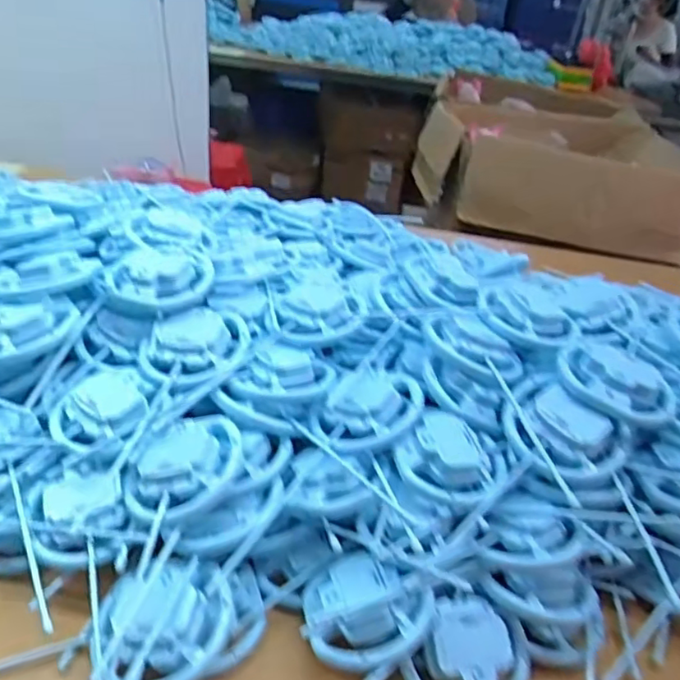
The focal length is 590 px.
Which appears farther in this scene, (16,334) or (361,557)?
(16,334)

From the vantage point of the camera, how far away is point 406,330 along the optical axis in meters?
0.628

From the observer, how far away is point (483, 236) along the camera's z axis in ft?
5.363

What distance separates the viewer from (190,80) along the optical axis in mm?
2167

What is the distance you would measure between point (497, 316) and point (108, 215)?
52.8cm

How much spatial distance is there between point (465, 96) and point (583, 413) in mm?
2415

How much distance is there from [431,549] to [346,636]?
95 mm

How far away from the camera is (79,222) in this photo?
2.542ft

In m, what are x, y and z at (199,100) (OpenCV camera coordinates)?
(-0.525, -0.892, 2.207)

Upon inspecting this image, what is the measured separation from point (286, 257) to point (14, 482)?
0.403 metres

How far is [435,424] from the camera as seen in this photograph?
51.9 cm

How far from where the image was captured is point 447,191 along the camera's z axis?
1731mm

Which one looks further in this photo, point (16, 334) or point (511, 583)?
point (16, 334)

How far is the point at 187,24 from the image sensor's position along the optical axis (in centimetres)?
208.4

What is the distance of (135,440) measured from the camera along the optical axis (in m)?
0.496

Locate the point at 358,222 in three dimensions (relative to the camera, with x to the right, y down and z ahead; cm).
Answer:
(3.1, -19.7, 99.6)

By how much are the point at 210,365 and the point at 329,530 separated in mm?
183

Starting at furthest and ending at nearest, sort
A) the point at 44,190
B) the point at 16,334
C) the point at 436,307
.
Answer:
the point at 44,190 > the point at 436,307 > the point at 16,334

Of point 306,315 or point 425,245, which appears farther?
point 425,245

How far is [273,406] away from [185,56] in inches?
77.75

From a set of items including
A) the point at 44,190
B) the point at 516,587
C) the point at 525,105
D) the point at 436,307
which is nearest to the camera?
the point at 516,587

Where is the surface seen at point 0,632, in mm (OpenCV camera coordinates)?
(-267, 230, 466)

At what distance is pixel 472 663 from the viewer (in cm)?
44.2
